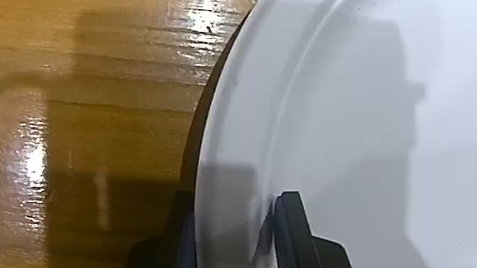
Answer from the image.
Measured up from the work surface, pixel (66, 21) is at 0.000 m.
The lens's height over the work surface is 0.135 m.
